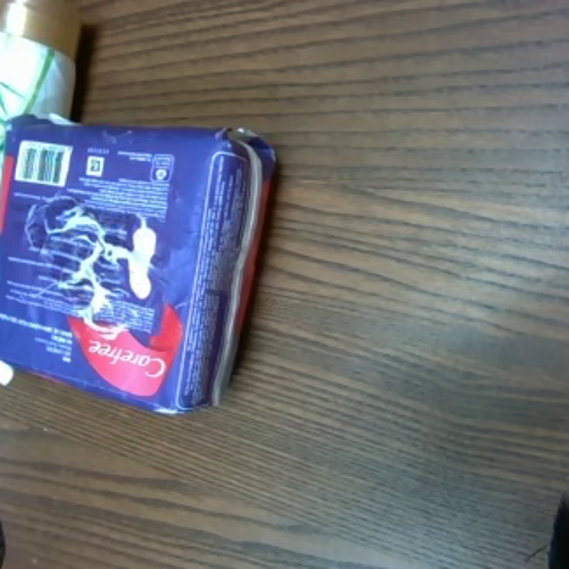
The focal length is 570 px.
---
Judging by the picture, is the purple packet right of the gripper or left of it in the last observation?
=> left
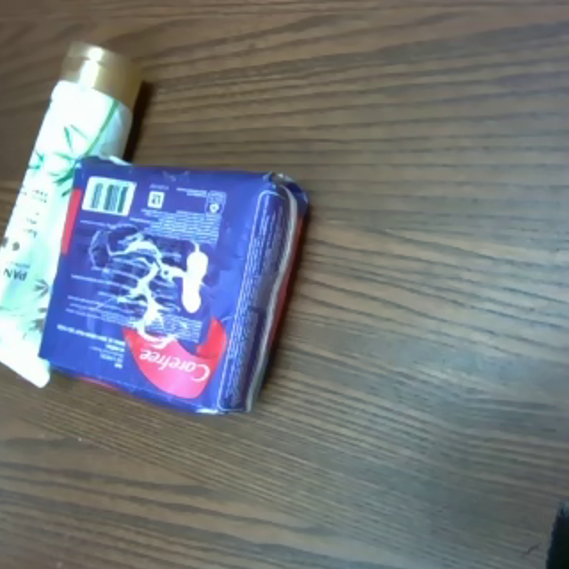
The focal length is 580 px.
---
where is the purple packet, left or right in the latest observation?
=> left
